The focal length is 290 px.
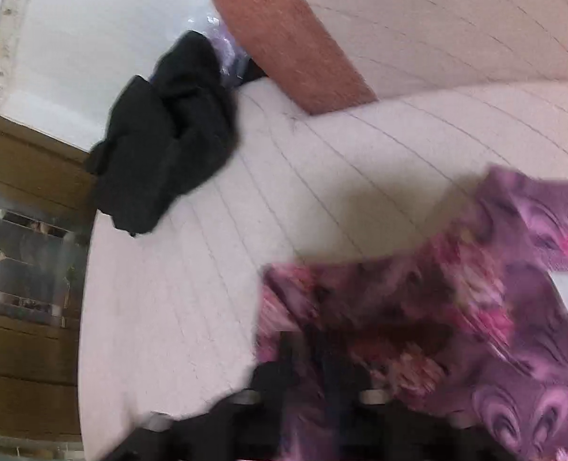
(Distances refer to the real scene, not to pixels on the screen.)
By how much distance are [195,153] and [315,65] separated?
0.131 m

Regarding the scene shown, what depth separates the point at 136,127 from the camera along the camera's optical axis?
25.3cm

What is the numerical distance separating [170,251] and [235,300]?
0.380ft

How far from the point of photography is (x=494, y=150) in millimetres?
135

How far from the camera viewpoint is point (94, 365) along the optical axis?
15.21 inches

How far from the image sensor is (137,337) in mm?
288

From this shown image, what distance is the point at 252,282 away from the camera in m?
0.207

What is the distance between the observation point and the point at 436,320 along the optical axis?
0.119 m

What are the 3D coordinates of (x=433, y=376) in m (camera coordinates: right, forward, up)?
(0.069, 0.110, -0.066)

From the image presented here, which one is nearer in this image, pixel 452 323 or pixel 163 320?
pixel 452 323

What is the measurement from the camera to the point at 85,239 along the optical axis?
84.7 cm

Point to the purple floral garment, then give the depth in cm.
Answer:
(522, 363), 8.5 cm

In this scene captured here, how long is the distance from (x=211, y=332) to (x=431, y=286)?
0.545 ft

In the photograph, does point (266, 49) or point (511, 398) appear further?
point (266, 49)

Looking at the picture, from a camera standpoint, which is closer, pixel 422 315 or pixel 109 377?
pixel 422 315

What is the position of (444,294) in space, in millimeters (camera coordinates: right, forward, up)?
(74, 118, -29)

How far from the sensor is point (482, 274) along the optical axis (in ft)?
0.353

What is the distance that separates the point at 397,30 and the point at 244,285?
20.8cm
